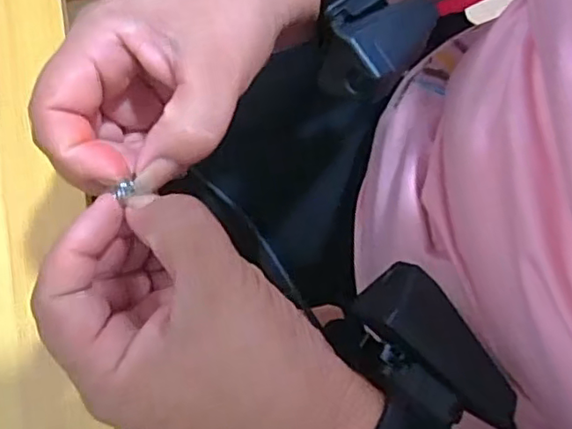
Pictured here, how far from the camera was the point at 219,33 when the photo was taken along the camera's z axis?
219 millimetres

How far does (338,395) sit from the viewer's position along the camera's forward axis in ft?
0.681

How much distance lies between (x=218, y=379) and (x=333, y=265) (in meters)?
0.231

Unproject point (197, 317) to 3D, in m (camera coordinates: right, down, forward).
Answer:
(-0.029, 0.033, 0.195)

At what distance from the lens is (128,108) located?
0.249 m

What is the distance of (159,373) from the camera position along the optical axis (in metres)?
0.197

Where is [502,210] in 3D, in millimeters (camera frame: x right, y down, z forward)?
(92, -3, 260)

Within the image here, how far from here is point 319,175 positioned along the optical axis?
1.384 ft

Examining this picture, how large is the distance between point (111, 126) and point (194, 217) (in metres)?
0.077

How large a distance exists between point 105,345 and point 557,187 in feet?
0.570

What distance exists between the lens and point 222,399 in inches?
7.71

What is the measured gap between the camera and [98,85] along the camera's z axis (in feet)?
0.711

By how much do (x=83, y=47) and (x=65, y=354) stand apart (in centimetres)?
10.9

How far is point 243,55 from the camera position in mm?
223

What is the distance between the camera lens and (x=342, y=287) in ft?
1.352

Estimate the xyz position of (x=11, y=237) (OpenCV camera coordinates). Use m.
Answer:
(-0.162, 0.013, 0.345)
